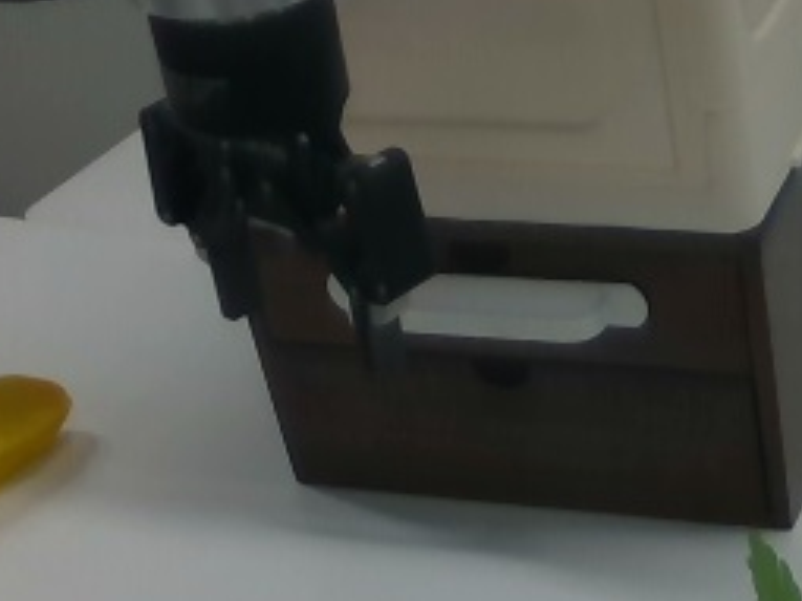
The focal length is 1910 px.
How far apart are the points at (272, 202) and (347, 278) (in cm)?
4.4
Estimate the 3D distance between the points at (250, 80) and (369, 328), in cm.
12.2
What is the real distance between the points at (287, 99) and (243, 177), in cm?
6.2
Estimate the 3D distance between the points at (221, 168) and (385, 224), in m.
0.08
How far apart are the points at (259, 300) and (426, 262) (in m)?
0.13
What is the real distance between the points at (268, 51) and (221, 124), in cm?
3.7
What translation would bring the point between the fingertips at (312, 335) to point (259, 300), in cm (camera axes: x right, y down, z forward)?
-3.0, -1.7, 2.7
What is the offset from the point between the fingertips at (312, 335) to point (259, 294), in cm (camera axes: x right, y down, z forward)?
-3.0, -2.0, 2.6
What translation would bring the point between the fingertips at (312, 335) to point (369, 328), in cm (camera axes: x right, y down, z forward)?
3.2, -0.1, -4.4
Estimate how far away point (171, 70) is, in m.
0.78
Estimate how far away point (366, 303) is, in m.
0.82
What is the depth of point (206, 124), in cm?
77.7
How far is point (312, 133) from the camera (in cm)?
78.5
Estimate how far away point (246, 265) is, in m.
0.89
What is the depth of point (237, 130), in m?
0.77
